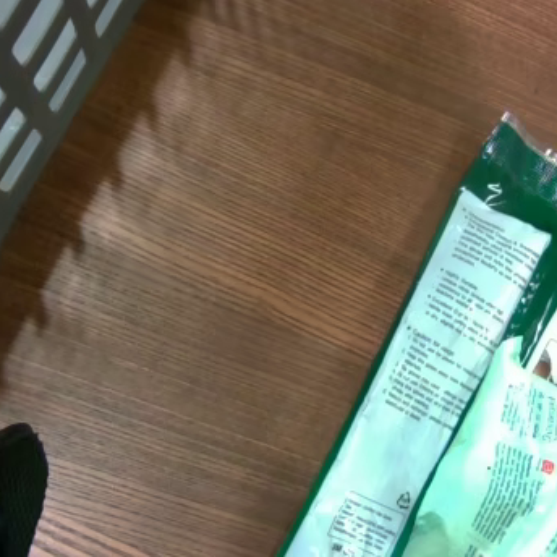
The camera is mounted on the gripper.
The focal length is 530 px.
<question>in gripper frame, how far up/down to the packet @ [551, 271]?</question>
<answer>Down 0.048 metres.</answer>
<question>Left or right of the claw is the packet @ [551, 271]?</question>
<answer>Right.</answer>
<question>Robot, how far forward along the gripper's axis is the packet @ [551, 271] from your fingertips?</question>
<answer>0.170 metres.</answer>
